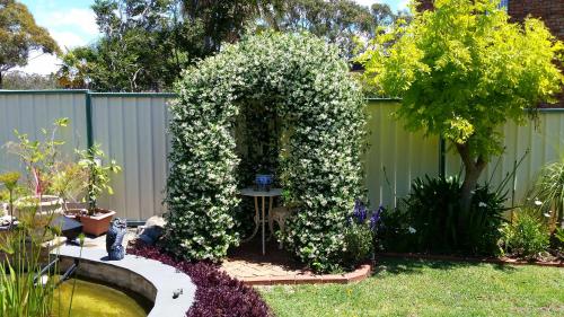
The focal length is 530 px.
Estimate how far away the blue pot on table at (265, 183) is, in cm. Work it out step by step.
Edge pixels: (255, 180), (272, 180)
Actual size: about 21.8 cm
Size in the image = 272 - 255 = 17 px
Distance = focal length * actual size / size in the image = 530 * 21.8 / 17 = 679.6 cm
